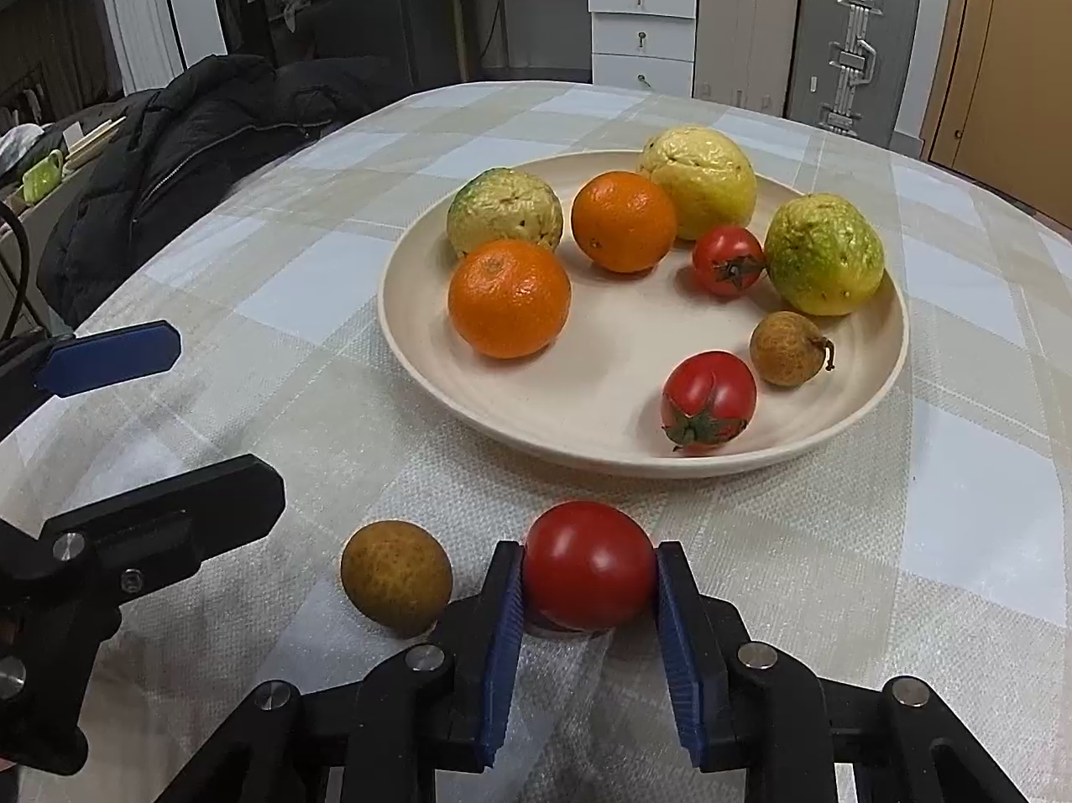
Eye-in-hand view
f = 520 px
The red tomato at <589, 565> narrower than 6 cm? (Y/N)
Y
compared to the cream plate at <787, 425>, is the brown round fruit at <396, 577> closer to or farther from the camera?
closer
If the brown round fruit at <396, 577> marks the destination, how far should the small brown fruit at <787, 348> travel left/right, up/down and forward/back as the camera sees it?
10.3 cm to the left, 5.8 cm down, 4.6 cm back
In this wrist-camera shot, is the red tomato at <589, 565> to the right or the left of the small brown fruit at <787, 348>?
left
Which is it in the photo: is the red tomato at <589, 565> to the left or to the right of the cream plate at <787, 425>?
left
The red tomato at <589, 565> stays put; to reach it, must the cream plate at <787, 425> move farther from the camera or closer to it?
closer
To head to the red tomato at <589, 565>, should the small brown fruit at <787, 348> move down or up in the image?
down
